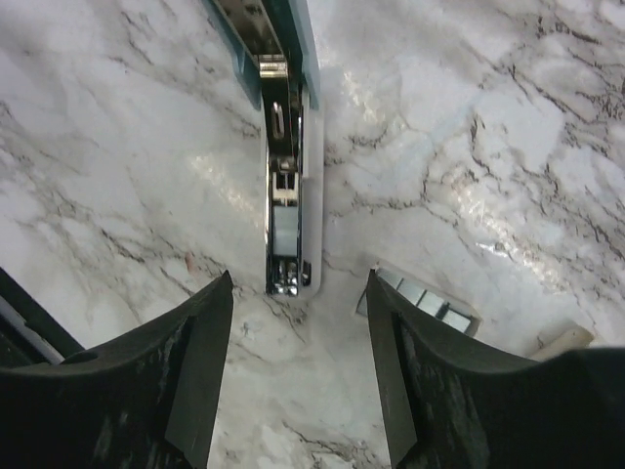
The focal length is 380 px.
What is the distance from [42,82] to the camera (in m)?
0.20

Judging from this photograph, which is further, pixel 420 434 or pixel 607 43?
pixel 607 43

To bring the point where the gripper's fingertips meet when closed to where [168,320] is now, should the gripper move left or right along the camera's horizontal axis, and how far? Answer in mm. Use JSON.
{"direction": "left", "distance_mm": 32}

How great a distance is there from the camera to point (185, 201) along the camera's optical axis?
206mm

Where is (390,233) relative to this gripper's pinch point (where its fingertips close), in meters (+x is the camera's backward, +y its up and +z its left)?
(-0.044, 0.021, -0.044)

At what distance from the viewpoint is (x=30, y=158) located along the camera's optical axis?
0.703ft

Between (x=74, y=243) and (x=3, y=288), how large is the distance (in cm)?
6.0

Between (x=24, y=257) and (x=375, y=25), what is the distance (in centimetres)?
23.5

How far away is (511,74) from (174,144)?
168mm

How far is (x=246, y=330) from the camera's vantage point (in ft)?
0.70

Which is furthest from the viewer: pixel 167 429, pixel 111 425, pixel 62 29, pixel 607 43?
pixel 62 29

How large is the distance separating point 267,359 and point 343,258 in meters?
0.07

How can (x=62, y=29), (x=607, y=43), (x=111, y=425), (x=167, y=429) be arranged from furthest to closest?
(x=62, y=29) > (x=607, y=43) > (x=167, y=429) > (x=111, y=425)

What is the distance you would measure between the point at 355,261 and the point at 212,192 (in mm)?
83

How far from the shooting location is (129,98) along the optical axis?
20.0 cm

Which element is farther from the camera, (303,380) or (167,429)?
(303,380)

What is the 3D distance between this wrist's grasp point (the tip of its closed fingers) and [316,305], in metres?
0.06

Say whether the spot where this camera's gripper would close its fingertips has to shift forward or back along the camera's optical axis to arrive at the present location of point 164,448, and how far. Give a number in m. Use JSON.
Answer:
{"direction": "back", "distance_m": 0.067}

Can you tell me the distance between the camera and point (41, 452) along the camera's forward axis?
2.00 inches

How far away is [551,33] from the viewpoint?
0.17 m

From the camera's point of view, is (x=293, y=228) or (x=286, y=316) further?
(x=286, y=316)

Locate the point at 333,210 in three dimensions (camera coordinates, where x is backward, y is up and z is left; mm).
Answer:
(-195, 13, -9)

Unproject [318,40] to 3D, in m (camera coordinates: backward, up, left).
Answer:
(-0.182, 0.093, -0.002)

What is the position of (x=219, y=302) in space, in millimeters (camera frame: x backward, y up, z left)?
(-127, -22, 32)

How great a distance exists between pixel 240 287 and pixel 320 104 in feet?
0.34

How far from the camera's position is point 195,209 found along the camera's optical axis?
206 mm

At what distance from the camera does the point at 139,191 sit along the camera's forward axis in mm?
208
